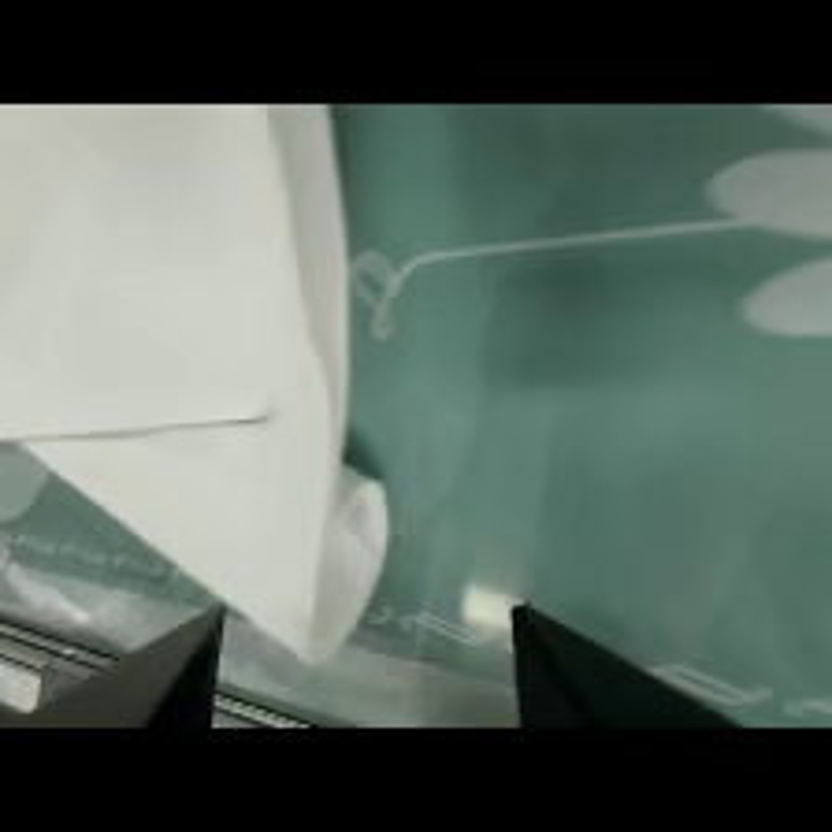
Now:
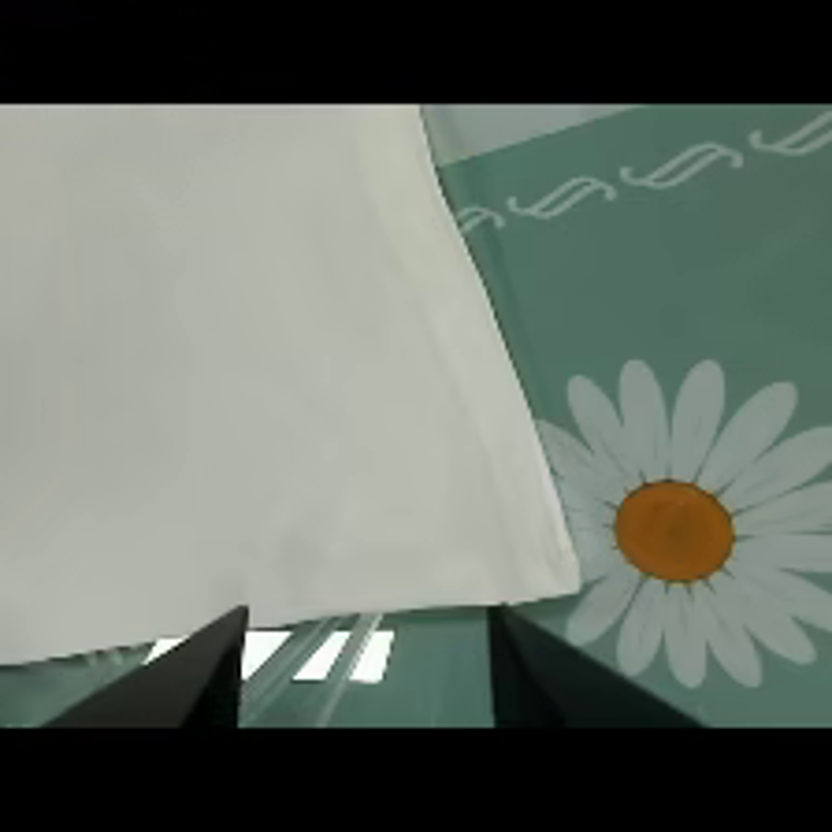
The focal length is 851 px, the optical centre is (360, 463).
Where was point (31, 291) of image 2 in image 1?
out of view
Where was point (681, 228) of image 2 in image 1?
out of view
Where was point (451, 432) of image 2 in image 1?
out of view
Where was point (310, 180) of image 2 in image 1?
out of view
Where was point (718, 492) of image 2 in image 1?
out of view
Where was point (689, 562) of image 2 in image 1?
out of view
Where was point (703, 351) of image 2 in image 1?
out of view
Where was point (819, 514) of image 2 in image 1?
out of view
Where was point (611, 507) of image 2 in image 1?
out of view
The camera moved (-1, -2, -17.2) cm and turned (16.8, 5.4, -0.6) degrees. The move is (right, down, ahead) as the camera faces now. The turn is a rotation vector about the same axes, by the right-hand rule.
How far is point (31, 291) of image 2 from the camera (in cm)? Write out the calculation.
Same point in image 1: out of view, so can't triangulate
Depth by eye ≈ 38.0 cm
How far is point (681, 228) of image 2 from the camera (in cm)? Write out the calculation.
Same point in image 1: out of view, so can't triangulate
Depth by eye ≈ 25.3 cm
